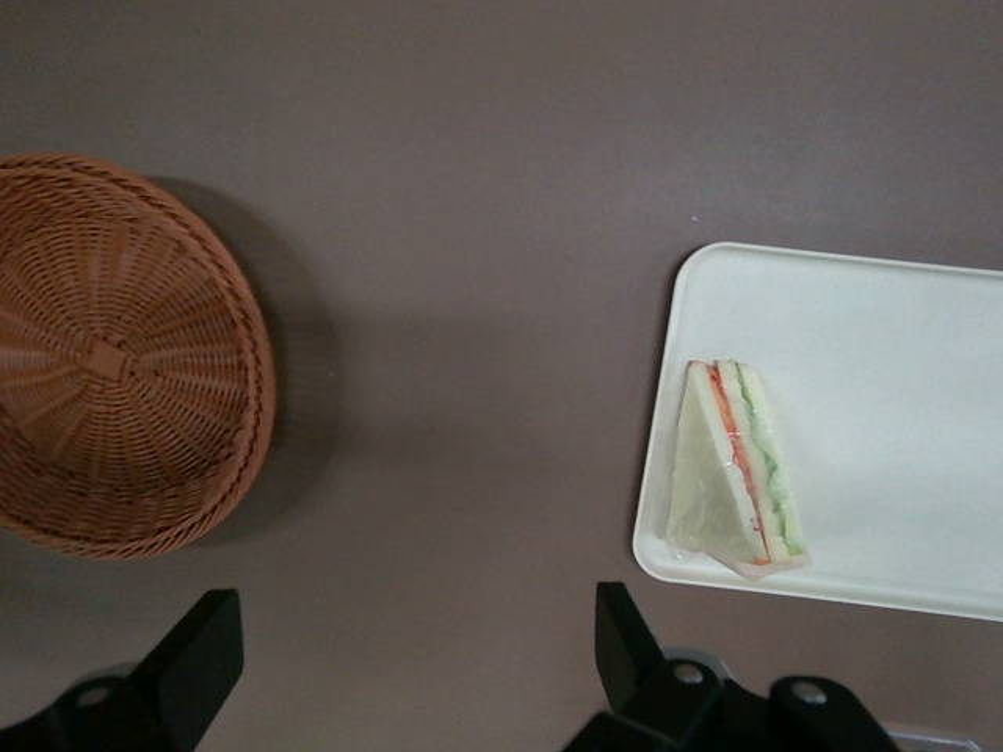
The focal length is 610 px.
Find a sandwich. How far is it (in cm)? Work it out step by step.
Pixel: (732, 509)
Endpoints: (694, 363), (744, 575)
Apparent span = √((744 - 694)² + (575 - 363)²) = 218 px
Actual span ≈ 15.0 cm
Depth = focal length × actual span / apparent span = 610 × 15.0 / 218 = 42.0 cm
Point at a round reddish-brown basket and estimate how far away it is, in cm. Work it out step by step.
Pixel: (137, 368)
Endpoints: (137, 177), (137, 556)
Apparent span = 556 - 177 = 379 px
Actual span ≈ 27.4 cm
Depth = focal length × actual span / apparent span = 610 × 27.4 / 379 = 44.1 cm
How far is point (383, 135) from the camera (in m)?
0.432
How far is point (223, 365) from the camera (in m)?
0.460
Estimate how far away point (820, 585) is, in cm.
48.2
